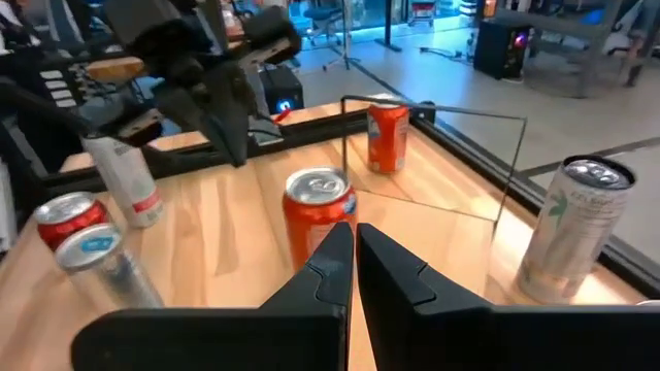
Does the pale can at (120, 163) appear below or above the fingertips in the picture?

Above

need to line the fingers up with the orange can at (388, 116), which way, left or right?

Right

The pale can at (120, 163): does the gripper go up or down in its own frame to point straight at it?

Down

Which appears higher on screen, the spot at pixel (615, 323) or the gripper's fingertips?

The gripper's fingertips

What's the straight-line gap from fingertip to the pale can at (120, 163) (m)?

~0.446 m

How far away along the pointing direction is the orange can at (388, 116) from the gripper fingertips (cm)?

~43.1 cm

